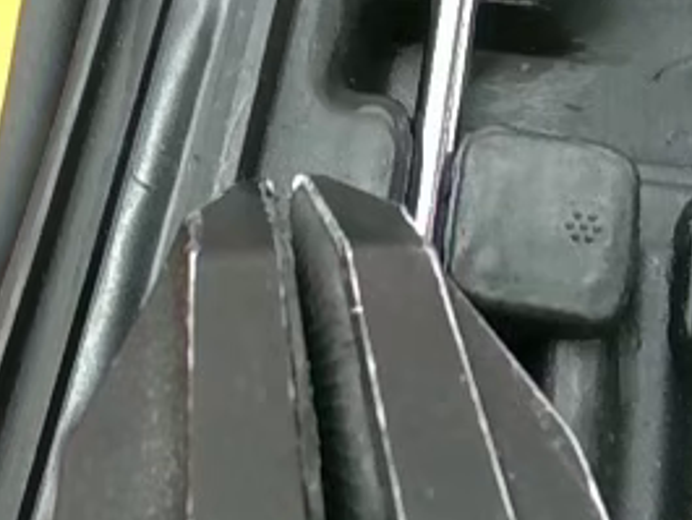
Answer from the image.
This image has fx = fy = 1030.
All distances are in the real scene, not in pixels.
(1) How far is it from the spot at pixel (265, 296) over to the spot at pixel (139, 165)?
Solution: 4.0 centimetres.
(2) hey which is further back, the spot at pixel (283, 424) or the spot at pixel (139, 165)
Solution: The spot at pixel (139, 165).
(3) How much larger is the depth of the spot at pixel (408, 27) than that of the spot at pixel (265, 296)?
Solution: 5.3 centimetres.
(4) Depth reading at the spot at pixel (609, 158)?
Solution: 10.1 centimetres.
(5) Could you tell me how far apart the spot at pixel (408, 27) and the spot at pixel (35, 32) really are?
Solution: 4.5 centimetres.
